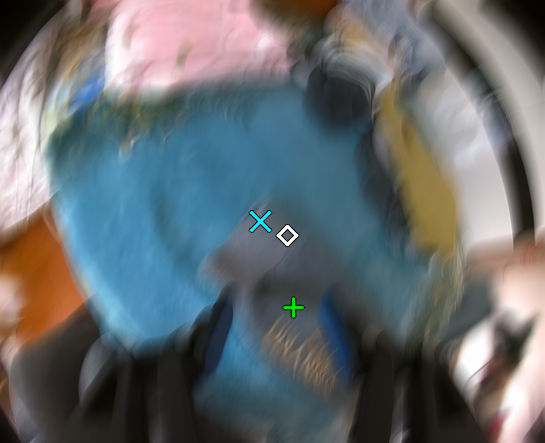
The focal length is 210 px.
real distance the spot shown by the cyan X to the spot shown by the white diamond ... 3 cm
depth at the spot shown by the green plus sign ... 23 cm
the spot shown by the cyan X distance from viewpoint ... 22 cm
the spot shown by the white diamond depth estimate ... 23 cm
